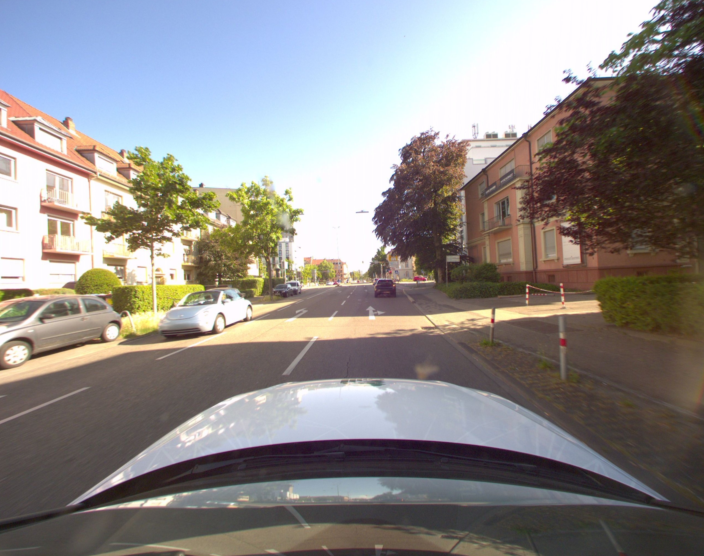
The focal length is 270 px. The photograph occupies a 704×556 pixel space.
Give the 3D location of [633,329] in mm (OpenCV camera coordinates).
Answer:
(6010, 1074, 5546)

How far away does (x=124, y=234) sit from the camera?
1091 cm

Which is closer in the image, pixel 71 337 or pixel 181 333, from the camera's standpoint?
pixel 71 337

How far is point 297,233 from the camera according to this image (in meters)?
28.8

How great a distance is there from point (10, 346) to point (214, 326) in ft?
13.0

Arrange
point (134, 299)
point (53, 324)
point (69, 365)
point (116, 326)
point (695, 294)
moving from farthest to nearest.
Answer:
point (134, 299) → point (116, 326) → point (53, 324) → point (69, 365) → point (695, 294)

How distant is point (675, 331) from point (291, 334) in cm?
842

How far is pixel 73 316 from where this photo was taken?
745cm

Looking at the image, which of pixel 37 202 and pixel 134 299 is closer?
pixel 134 299

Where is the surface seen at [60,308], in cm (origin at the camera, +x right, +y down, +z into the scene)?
(-803, 82, 759)

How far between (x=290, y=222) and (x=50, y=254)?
51.7ft

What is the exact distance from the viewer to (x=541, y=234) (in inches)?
726

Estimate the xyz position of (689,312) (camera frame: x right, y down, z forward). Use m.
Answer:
(5.93, 0.60, 4.53)

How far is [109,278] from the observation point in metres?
19.2

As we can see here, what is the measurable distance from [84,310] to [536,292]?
20403 mm

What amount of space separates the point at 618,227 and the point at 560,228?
1314 mm

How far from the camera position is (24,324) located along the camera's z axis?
6.33 m

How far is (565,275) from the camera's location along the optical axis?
16518 millimetres

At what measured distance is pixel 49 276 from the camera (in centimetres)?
1780

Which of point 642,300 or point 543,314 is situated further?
point 543,314

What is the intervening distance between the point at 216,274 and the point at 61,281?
14.5 m

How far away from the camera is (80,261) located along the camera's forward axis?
65.0ft

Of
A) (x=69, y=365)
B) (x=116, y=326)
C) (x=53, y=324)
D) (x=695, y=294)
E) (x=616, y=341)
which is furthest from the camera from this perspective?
(x=116, y=326)
